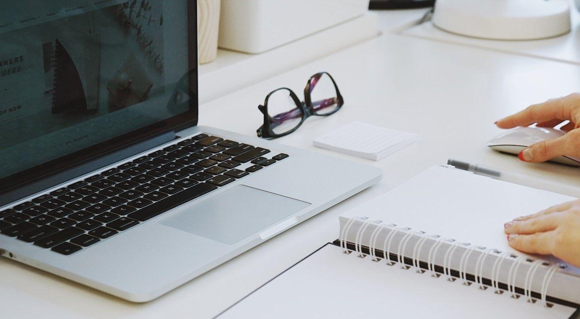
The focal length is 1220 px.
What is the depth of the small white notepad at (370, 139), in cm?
129.1
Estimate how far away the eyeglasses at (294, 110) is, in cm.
135.9
